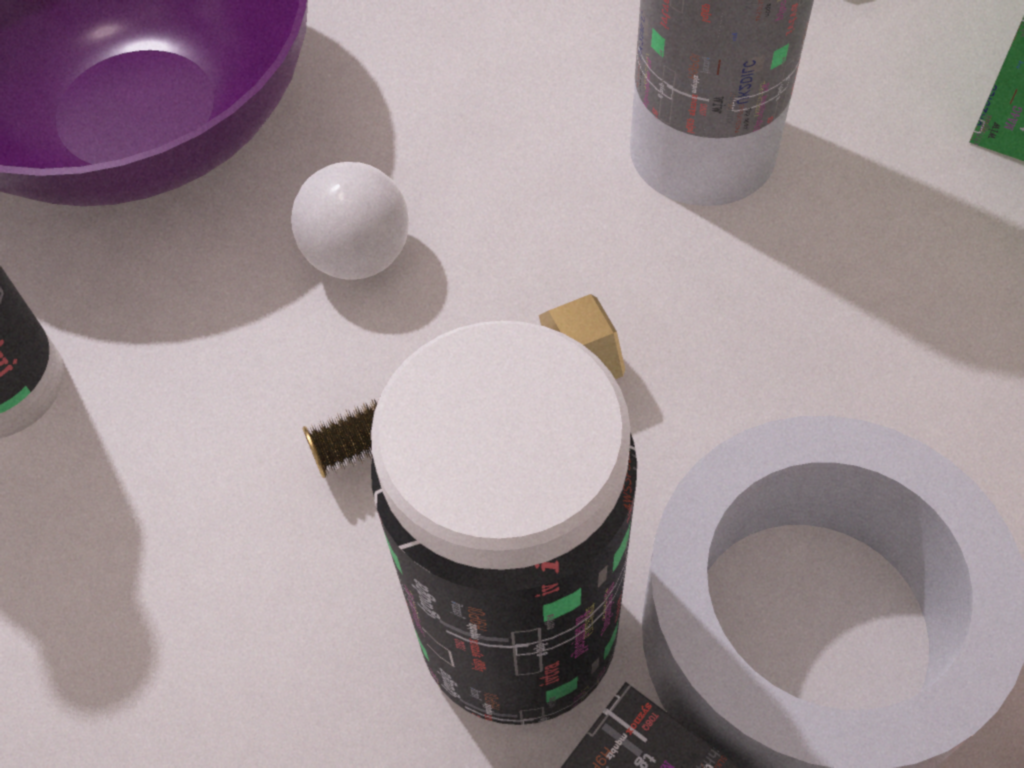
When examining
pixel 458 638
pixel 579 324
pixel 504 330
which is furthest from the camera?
pixel 579 324

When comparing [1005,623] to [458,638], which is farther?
[1005,623]

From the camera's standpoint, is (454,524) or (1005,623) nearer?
(454,524)

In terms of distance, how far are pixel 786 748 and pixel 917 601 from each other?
0.311ft

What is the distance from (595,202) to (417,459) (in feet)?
0.79

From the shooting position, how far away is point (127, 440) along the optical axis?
0.44 metres

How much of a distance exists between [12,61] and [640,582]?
0.34m

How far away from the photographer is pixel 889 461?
1.226ft

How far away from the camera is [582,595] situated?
0.30m

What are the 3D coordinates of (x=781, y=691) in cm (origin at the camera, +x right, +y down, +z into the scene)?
(7.5, 8.5, 34.0)

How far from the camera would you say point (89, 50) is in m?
0.53

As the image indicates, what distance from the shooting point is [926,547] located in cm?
38.0

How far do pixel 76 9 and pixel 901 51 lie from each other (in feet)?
1.17

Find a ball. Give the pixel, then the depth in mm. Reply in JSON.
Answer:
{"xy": [350, 220], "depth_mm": 438}

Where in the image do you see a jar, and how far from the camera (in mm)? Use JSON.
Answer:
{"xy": [508, 514], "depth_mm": 265}

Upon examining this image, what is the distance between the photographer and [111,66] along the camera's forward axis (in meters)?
0.53

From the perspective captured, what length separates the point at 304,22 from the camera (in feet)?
1.53

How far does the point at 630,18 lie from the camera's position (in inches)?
21.19

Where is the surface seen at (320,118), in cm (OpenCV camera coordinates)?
(-8.1, -11.2, 51.5)
